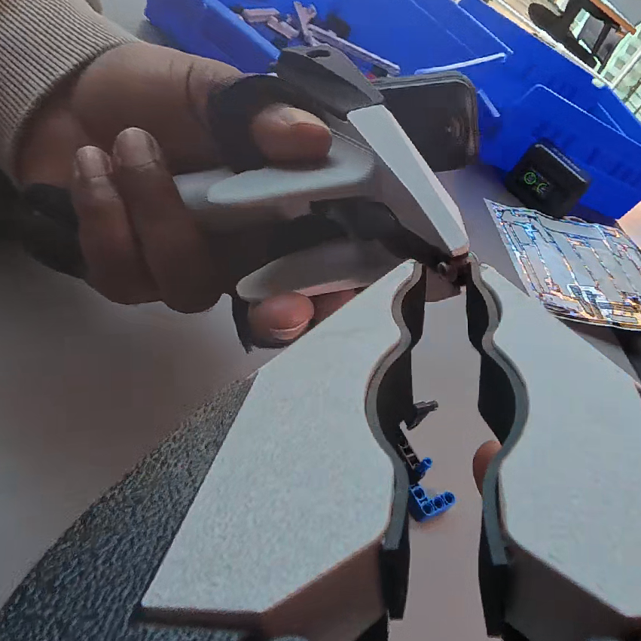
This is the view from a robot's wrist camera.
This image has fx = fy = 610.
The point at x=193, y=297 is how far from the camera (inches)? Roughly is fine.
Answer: Approximately 9 inches.
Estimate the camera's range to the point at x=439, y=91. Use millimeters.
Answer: Its depth is about 277 millimeters.
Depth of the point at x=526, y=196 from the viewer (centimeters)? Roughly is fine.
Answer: Maybe 62 centimeters.
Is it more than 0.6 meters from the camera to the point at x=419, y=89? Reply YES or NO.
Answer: NO.
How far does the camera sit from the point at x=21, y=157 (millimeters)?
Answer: About 249 millimeters from the camera.
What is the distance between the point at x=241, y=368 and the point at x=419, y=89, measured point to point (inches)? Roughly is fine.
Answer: Approximately 6 inches.
